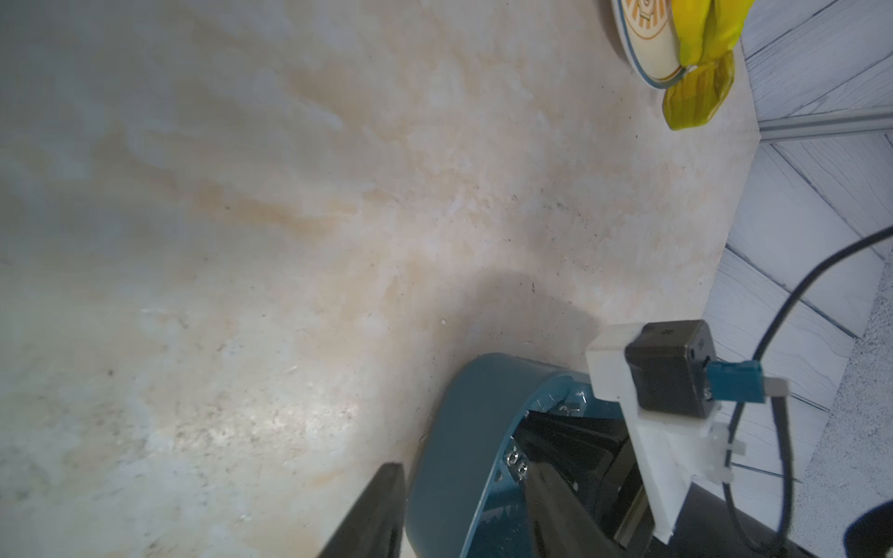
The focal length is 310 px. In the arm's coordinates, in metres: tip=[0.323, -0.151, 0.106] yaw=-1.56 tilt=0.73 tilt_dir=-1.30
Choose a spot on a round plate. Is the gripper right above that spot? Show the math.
Round plate: pixel (643, 18)
Going straight down, the gripper lands at: (338, 354)
Gap right in the image ≈ 0.258 m
Gap up in the image ≈ 0.197 m
Image right, in the arm's axes = (cos(yaw), sin(yaw)) = (cos(-1.56), sin(-1.56)) = (0.011, -1.000)
Image up, in the arm's axes = (-sin(yaw), cos(yaw)) = (1.000, 0.011)
Move = gap right × image right + gap up × image up = 0.258 × (0.011, -1.000) + 0.197 × (1.000, 0.011) = (0.200, -0.256) m
Target = tip + move = (0.323, -0.151) + (0.200, -0.256) = (0.523, -0.407) m
Distance to move = √(0.200² + (-0.256)²) = 0.325 m
Lined up (within 0.02 m)? 0.325 ≥ 0.02, so no
